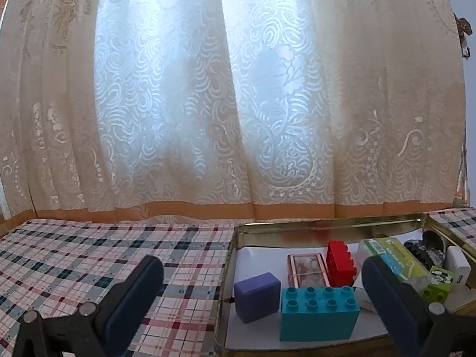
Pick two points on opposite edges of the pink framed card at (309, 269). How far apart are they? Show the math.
Physical size ~ 4.3 cm
Opposite edges: (287, 271), (326, 269)
Apparent size = sqrt((326 - 287)**2 + (271 - 269)**2) = 39 px
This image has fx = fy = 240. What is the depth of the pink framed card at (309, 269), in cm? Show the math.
Distance from the camera = focal length * physical size / apparent size = 240 * 4.3 / 39 = 26.5 cm
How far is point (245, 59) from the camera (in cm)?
34.5
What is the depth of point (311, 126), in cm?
36.8
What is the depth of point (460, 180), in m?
0.439
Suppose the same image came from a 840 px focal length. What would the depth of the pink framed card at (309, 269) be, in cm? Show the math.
Distance from the camera = focal length * physical size / apparent size = 840 * 4.3 / 39 = 92.6 cm
